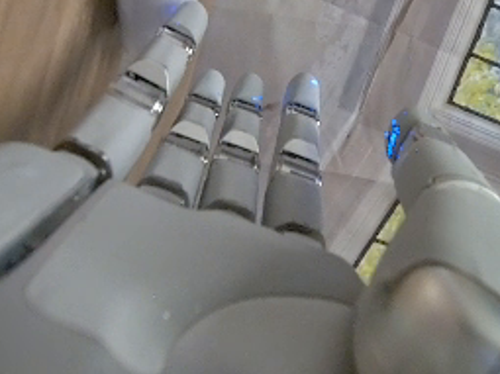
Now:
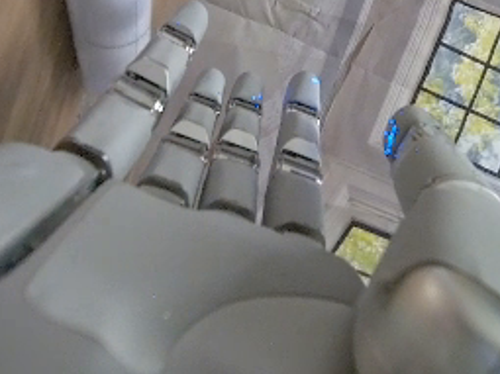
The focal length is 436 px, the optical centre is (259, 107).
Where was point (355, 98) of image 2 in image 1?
[399, 67]
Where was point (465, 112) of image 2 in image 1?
out of view
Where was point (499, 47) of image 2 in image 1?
out of view
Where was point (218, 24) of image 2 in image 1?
out of view
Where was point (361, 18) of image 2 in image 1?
out of view
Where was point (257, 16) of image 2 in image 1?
out of view
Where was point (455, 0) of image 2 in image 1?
out of view
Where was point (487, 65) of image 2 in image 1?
out of view
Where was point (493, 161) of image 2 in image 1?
out of view
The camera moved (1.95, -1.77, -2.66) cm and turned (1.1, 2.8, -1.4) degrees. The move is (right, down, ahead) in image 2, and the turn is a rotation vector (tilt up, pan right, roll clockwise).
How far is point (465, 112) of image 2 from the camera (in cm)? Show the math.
In image 1: out of view, so can't triangulate
Depth by eye: about 53.4 cm
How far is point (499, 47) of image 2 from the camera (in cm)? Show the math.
In image 1: out of view, so can't triangulate
Depth by eye: about 52.9 cm
